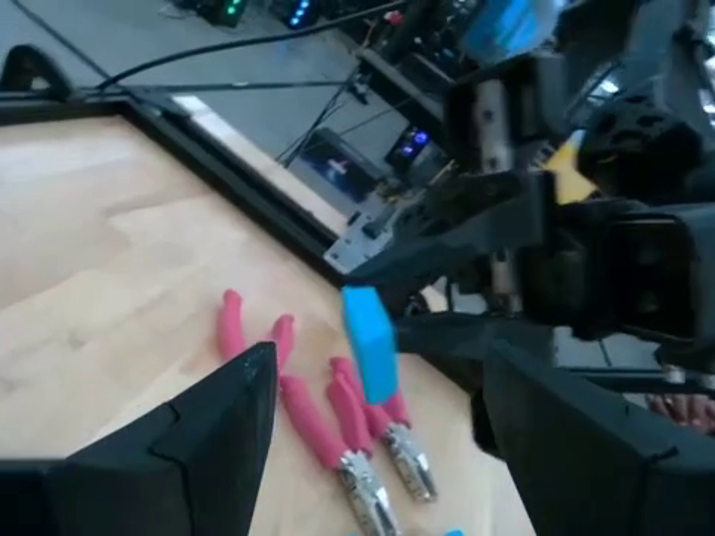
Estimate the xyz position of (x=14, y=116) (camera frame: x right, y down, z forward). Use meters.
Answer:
(-0.300, -0.132, 0.402)

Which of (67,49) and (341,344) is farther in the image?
(67,49)

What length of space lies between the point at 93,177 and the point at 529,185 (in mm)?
383

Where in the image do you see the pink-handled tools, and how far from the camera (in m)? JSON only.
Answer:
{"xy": [306, 402], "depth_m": 0.353}

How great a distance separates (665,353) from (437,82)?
3.406ft

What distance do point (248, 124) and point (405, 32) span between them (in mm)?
2231

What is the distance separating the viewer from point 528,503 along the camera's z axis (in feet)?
0.29

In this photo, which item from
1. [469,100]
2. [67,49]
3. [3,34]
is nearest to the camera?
[469,100]

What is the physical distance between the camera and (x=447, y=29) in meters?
1.10

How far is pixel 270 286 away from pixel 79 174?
0.20m

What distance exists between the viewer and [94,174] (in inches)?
16.65

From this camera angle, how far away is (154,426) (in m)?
0.07

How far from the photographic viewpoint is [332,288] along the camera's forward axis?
530 millimetres

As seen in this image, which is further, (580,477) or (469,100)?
(469,100)

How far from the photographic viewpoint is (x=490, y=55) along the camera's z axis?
1.14 m

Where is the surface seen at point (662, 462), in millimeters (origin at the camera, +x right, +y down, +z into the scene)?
(36, 23, 58)

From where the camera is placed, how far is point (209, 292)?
40.2 cm

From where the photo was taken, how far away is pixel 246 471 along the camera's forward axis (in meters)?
0.08
